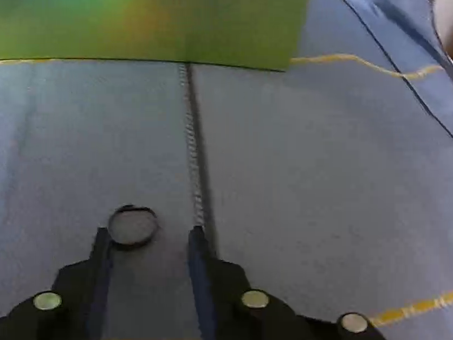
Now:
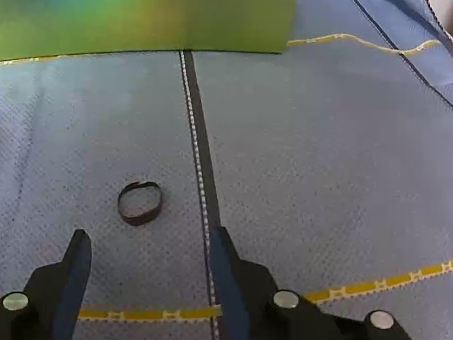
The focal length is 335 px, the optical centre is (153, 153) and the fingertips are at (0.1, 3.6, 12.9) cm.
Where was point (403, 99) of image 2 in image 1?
[404, 127]
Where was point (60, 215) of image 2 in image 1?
[48, 235]
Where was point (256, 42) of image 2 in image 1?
[260, 57]
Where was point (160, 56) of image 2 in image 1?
[160, 67]
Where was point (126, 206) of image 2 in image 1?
[118, 231]
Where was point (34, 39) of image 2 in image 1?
[28, 40]
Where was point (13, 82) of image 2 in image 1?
[4, 84]
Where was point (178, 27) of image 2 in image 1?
[179, 38]
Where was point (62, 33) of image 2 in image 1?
[57, 35]
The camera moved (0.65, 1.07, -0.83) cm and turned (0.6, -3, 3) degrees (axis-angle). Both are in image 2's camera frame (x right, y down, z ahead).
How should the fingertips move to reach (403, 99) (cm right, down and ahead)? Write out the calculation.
Same point in image 1: (404, 127)
Lens distortion: large, but it has little effect on this depth
Corrected for the turn = (404, 127) rotated by (-0.6, 3, -3) degrees = (431, 115)
Shift in x = 431 − 403 = 28 px
Pixels from centre = 431 − 153 = 278 px
Depth = (focal length × move right − pixels from centre × move ahead) ÷ shift = (335 × 0.65 − 278 × (-0.83)) ÷ 28 = (217.75 − (-230.74)) ÷ 28 = 448.49 ÷ 28 = 16.0 cm
Right of the camera ≈ 15.3 cm
Down from the camera ≈ -3.3 cm
Offset = (right, down, depth) − fingertips = (15.3, -3.3, 16.0) − (0.1, 3.6, 12.9) = (15.2, -6.9, 3.1) cm
Would closing now pinch that exact spot? no
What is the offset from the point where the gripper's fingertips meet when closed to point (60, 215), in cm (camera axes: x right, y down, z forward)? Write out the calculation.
Same point in image 1: (48, 235)
Lens distortion: too large to triangulate
Depth ≈ 14.1 cm
Right of the camera ≈ -4.1 cm
Down from the camera ≈ 2.7 cm
Offset = (right, down, depth) − fingertips = (-4.1, 2.7, 14.1) − (0.1, 3.6, 12.9) = (-4.2, -0.9, 1.2) cm
Would closing now pinch that exact spot? maybe
